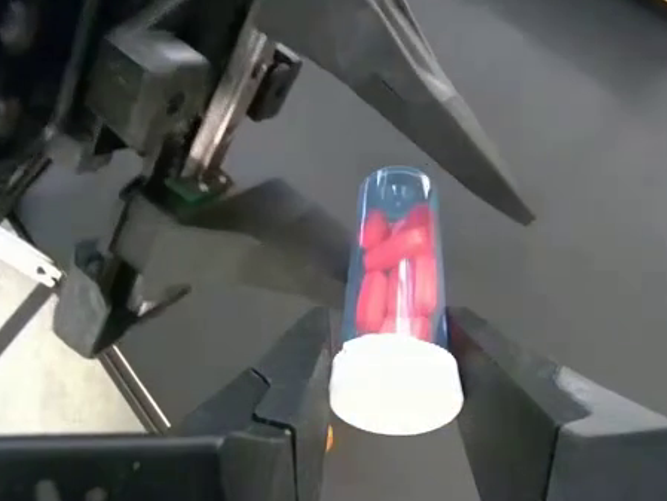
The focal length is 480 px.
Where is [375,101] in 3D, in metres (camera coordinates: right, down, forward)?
(0.009, -0.033, 0.107)

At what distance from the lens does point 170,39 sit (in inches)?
4.43

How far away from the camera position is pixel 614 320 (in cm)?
33.2

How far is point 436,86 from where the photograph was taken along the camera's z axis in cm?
10.7

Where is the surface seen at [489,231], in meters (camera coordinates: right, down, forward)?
(0.121, -0.015, 0.371)

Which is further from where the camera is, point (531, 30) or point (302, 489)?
point (531, 30)

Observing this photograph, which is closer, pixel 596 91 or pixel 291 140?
pixel 596 91

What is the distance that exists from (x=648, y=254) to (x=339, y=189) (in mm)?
241

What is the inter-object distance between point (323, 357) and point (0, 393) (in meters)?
0.58

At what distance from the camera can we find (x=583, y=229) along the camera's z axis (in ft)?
1.14

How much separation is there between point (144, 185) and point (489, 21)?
362mm

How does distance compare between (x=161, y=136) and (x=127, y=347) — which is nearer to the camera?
(x=161, y=136)

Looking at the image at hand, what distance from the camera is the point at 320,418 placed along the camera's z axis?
0.08 m

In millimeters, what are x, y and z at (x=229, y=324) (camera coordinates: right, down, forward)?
(-92, 66, 439)

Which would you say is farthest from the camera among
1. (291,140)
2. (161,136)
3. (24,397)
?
(24,397)

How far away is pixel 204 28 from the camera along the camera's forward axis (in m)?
0.12

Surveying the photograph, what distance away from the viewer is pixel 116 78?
10.9cm

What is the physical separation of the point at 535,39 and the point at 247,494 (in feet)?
1.38

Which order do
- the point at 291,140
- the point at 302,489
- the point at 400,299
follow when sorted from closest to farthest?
1. the point at 302,489
2. the point at 400,299
3. the point at 291,140

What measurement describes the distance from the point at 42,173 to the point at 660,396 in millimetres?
615

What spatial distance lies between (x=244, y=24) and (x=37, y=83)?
49 mm

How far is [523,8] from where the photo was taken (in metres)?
0.39

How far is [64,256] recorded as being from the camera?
0.52m
